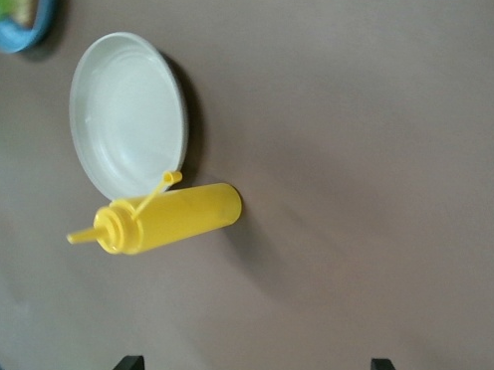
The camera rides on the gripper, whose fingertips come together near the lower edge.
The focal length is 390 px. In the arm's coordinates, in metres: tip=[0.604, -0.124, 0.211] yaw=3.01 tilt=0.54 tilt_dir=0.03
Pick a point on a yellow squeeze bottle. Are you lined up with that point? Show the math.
Yellow squeeze bottle: at (131, 226)
Going straight down, the gripper lands at: (393, 252)
Offset right in the image ~ -0.167 m
Offset up in the image ~ 0.033 m
Image right, in the arm's axes = (cos(yaw), sin(yaw)) = (cos(3.01), sin(3.01)) = (-0.991, 0.131)
Image up, in the arm's axes = (-sin(yaw), cos(yaw)) = (-0.131, -0.991)
Move = offset right * image right + offset up * image up = -0.167 * (-0.991, 0.131) + 0.033 * (-0.131, -0.991) = (0.161, -0.055) m
Target = tip + move = (0.604, -0.124) + (0.161, -0.055) = (0.765, -0.179) m
Distance to move = sqrt(0.161**2 + (-0.055)**2) = 0.170 m
Lined up (within 0.02 m)? 0.170 >= 0.02, so no
